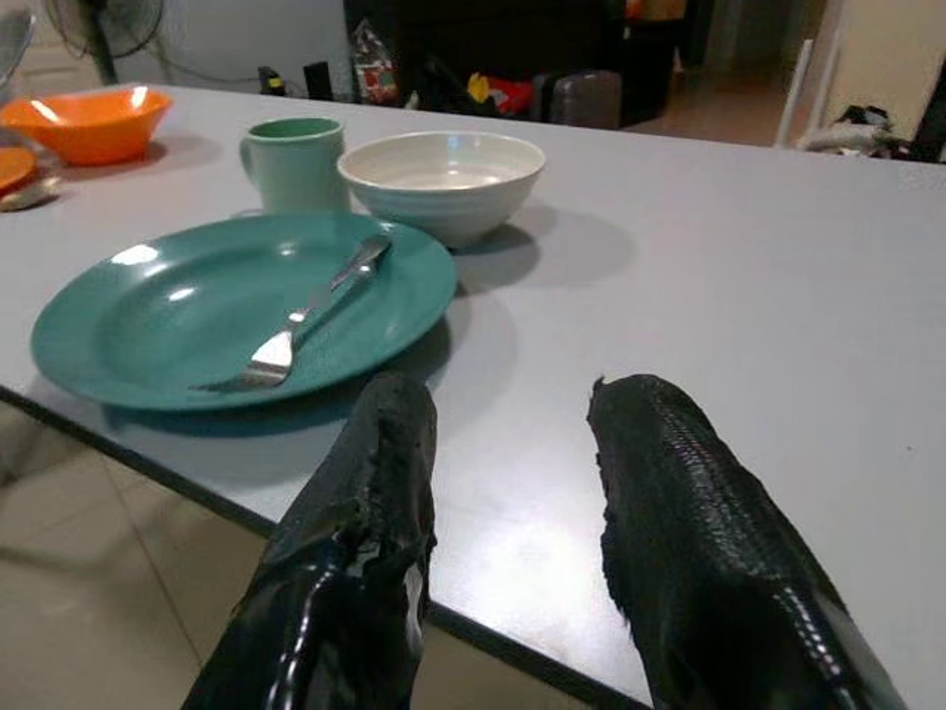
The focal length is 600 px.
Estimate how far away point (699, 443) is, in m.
0.073
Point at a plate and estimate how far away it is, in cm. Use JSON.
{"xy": [164, 318], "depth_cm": 36.5}
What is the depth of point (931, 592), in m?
0.205
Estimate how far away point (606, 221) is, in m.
0.491
